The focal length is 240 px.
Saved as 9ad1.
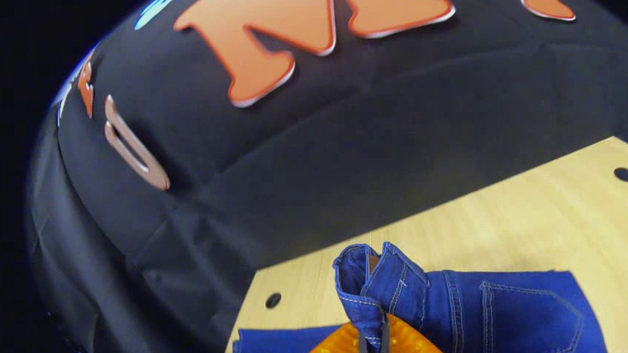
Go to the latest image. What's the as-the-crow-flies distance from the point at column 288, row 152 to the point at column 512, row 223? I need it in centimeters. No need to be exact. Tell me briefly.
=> Just about 37 cm.
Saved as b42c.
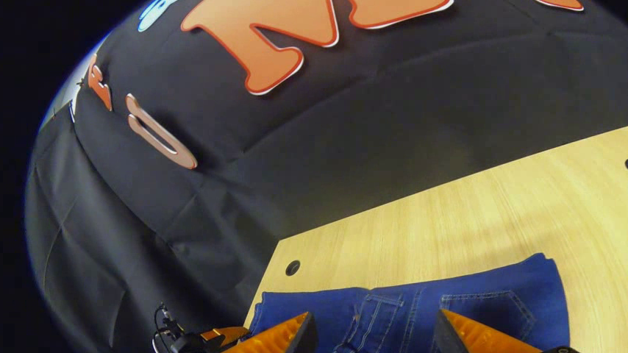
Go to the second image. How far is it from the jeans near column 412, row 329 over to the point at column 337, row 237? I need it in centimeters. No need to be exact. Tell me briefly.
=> About 37 cm apart.
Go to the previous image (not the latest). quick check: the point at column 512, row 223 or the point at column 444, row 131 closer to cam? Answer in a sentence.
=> Pretty sure it's the point at column 512, row 223.
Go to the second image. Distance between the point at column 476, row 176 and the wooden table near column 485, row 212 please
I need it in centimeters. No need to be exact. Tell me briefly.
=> Somewhere around 11 cm.
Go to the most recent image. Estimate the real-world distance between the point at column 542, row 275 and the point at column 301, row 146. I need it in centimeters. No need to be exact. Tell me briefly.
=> ~46 cm
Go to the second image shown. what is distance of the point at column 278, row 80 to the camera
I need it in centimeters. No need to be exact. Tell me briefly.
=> Around 37 cm.
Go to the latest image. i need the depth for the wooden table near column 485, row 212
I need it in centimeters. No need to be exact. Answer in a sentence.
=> I'd estimate 33 cm.
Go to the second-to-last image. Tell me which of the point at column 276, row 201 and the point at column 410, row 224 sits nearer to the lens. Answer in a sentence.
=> The point at column 410, row 224 is in front.
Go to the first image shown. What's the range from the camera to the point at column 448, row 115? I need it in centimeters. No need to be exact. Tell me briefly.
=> Roughly 34 cm from the viewpoint.
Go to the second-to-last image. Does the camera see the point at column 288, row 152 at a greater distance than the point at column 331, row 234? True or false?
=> False.
